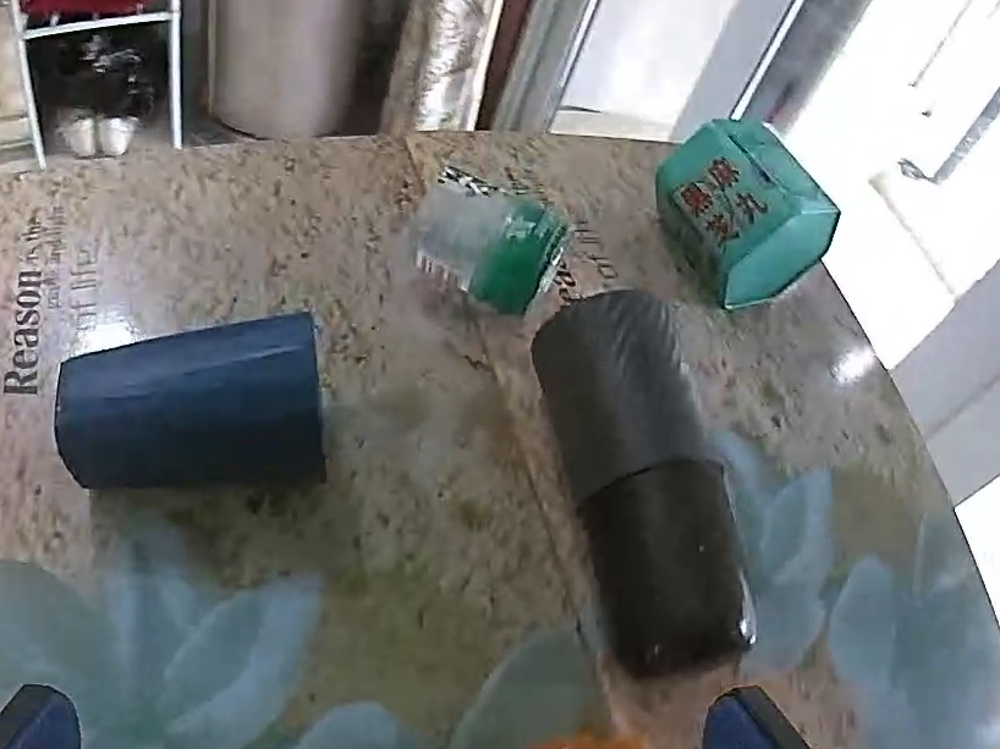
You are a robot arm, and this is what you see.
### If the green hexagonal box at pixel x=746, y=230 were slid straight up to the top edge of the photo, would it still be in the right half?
yes

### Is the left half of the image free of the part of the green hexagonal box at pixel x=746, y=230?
yes

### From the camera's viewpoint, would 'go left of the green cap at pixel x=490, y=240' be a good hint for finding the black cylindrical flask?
no

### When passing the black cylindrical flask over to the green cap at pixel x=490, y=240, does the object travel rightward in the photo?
no

